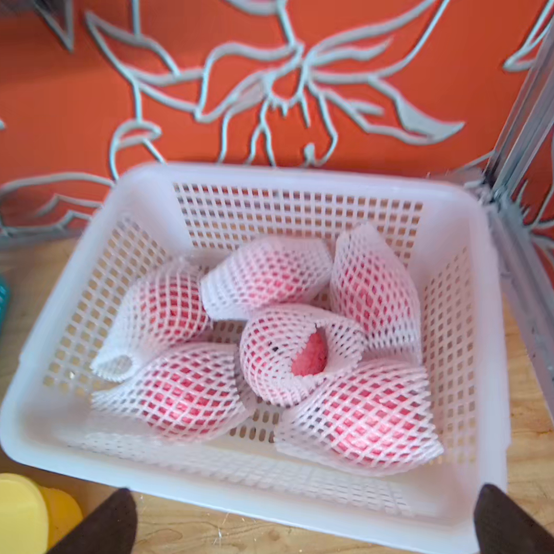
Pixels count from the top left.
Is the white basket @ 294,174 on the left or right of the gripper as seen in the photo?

left

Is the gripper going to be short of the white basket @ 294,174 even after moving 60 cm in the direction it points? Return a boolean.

false

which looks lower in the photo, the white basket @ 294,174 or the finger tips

the finger tips

